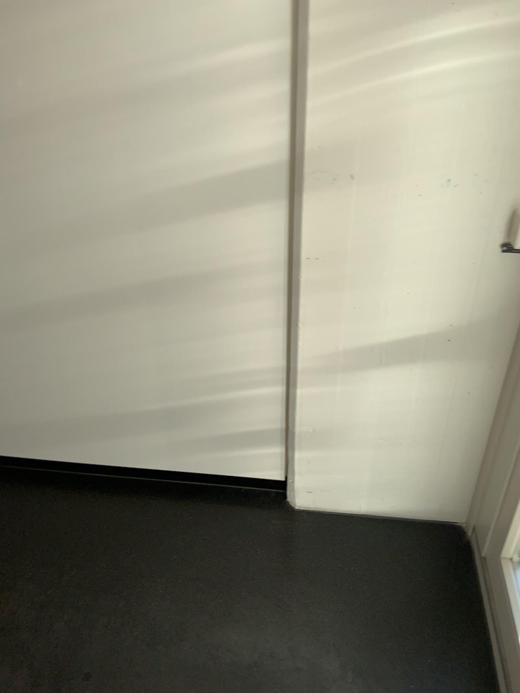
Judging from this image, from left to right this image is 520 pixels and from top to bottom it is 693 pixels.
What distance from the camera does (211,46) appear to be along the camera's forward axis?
116 cm

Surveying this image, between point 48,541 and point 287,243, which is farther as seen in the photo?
point 48,541

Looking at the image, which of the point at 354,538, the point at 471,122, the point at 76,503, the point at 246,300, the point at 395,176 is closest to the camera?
the point at 471,122

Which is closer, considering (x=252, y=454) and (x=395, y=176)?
(x=395, y=176)

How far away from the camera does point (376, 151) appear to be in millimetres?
1193

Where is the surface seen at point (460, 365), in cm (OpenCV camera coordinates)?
(50, 5, 145)

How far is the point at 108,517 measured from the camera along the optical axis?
1801mm

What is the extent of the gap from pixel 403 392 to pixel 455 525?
0.53m

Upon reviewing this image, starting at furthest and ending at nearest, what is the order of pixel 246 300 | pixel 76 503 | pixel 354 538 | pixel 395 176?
pixel 76 503, pixel 354 538, pixel 246 300, pixel 395 176

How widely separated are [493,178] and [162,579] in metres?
1.32

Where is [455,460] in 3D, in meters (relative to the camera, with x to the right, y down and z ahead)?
(0.55, 0.33, 1.63)

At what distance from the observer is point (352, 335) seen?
144cm

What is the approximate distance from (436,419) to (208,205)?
0.82 meters

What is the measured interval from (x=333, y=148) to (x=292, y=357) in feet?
1.83

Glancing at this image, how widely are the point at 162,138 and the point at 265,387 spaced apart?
2.35 ft

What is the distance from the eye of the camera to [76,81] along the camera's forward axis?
48.7 inches

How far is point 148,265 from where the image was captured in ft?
4.80

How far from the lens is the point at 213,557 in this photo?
5.47 feet

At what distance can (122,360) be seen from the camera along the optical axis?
164cm

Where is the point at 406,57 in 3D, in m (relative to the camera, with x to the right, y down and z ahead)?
(0.28, -0.55, 1.09)

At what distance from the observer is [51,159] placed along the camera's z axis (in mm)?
1341

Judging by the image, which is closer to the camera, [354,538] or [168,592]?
[168,592]

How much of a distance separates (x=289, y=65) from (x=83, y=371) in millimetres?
1011
